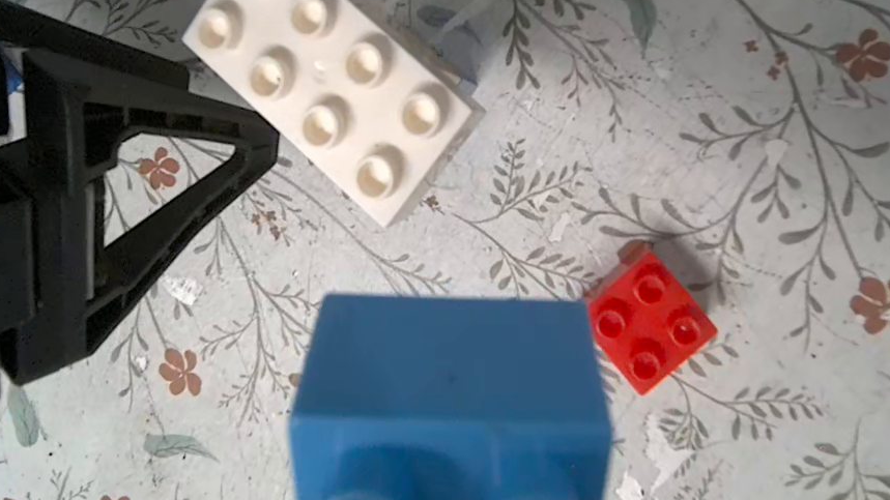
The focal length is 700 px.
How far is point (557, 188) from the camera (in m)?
0.24
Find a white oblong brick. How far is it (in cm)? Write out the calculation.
Location: (333, 69)
Edge pixels: (277, 128), (378, 16)
Size in the image = sqrt((378 - 277)**2 + (128 - 16)**2) = 151 px
Physical size ~ 3.2 cm
Distance = focal length * physical size / size in the image = 700 * 3.2 / 151 = 14.8 cm
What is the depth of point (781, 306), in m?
0.23
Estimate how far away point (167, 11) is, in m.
0.26
